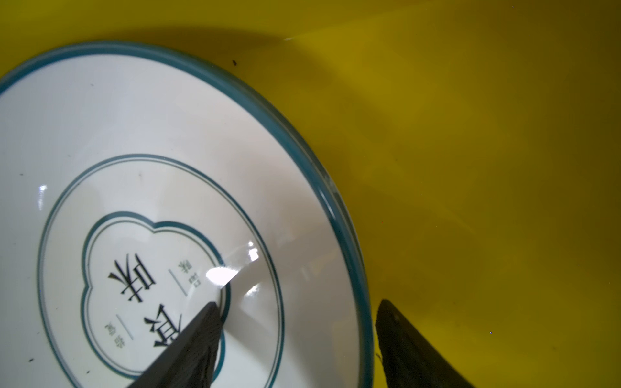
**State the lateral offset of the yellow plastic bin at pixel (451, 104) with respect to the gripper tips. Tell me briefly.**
About 6.6 cm to the right.

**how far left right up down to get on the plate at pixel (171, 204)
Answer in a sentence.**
Jog 5.4 cm to the left and 3.9 cm up.

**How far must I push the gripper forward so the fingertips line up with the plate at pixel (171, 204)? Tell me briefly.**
Still 2.2 cm.

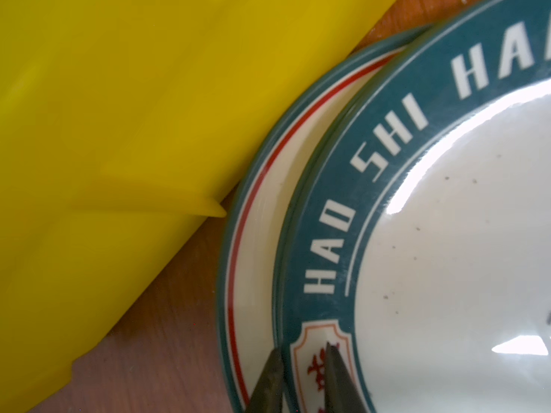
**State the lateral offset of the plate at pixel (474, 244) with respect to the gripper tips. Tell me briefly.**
About 6.7 cm to the right.

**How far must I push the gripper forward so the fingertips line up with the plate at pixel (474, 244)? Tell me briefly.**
Still 2.1 cm.

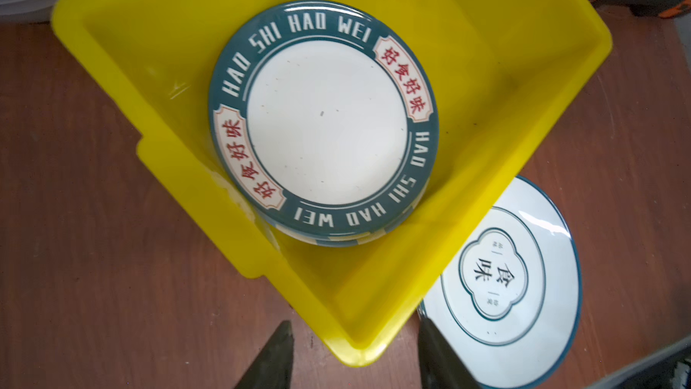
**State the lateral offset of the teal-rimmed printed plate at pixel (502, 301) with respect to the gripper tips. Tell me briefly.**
About 15.6 cm to the right.

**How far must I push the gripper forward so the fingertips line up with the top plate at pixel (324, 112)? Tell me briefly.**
Still 18.4 cm.

